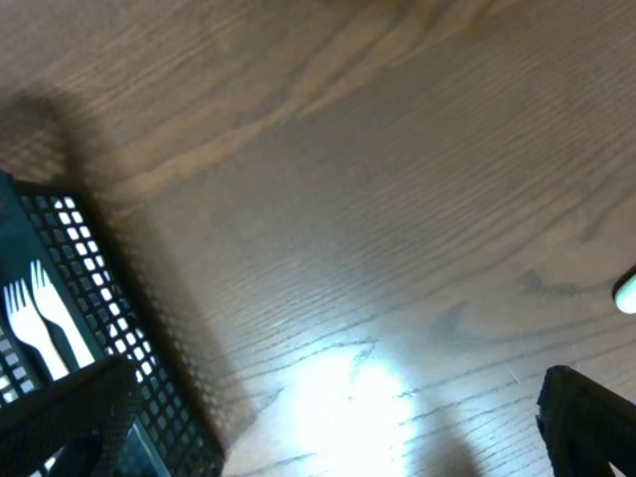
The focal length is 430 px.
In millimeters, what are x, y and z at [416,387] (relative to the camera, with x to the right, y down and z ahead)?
(79, 119, 340)

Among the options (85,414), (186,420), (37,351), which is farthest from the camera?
(37,351)

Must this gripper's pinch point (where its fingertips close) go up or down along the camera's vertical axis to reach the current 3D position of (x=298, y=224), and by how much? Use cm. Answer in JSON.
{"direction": "up", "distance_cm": 4.5}

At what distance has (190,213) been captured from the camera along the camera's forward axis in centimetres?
34.0

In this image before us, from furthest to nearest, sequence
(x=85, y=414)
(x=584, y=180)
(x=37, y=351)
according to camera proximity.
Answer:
(x=37, y=351)
(x=584, y=180)
(x=85, y=414)

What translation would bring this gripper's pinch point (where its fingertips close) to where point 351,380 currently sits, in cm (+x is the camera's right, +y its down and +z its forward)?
(2.4, 8.0, 24.9)

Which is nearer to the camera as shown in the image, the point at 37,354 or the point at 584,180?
the point at 584,180

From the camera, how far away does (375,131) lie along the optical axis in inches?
12.48

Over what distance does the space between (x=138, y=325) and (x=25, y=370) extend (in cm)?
10.7

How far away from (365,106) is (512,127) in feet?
0.355

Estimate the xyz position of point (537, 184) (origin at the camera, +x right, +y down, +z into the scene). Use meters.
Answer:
(0.162, -0.040, 0.310)

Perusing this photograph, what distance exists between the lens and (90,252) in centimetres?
31.9

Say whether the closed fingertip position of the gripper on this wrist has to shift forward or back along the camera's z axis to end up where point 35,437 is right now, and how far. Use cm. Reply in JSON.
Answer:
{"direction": "back", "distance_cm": 2.6}

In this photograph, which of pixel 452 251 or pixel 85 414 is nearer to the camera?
pixel 85 414

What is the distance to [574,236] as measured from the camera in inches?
12.26

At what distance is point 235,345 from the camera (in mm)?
351

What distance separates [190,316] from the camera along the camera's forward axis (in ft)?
1.152

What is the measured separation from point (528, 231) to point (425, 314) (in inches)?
3.90

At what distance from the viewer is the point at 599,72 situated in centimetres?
29.5

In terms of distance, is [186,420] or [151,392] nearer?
[151,392]

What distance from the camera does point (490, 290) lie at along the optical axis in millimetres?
323

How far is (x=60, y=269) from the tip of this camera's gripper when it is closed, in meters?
0.239

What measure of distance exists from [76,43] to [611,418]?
39.4 centimetres

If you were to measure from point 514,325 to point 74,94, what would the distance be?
384 millimetres

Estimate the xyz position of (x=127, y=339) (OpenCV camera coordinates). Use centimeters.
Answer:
(-13.4, 7.2, 31.0)

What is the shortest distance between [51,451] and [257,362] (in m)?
0.287

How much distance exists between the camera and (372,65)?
0.311m
